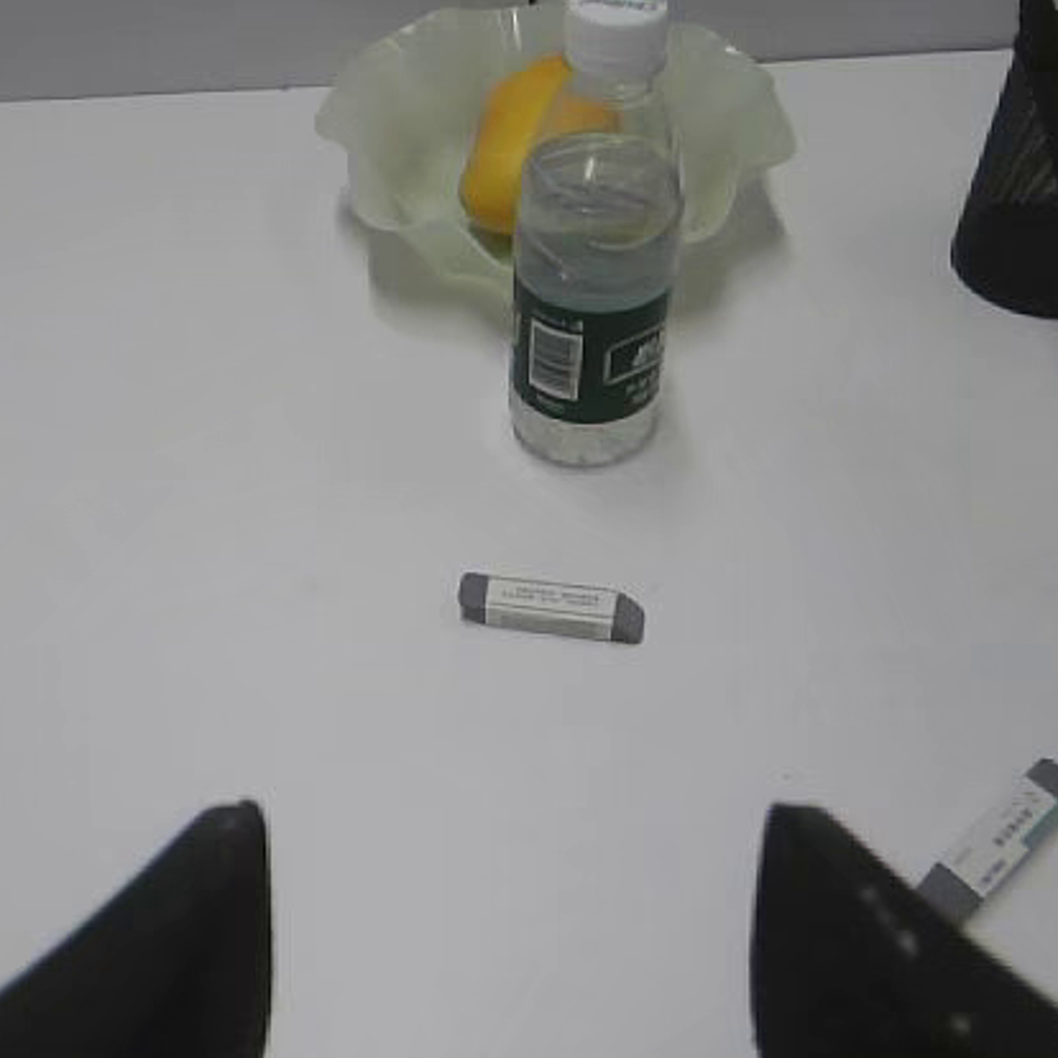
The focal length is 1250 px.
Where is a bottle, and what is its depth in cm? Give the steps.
Location: (596, 221)
Edge pixels: (516, 219), (679, 233)
Size in pixels = √((679 − 516)² + (233 − 219)²) = 164 px
Physical size ≈ 5.5 cm
Distance from the camera = focal length × physical size / size in pixels = 1250 × 5.5 / 164 = 41.9 cm
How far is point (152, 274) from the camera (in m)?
0.575
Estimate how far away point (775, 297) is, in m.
0.562
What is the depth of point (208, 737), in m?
0.411
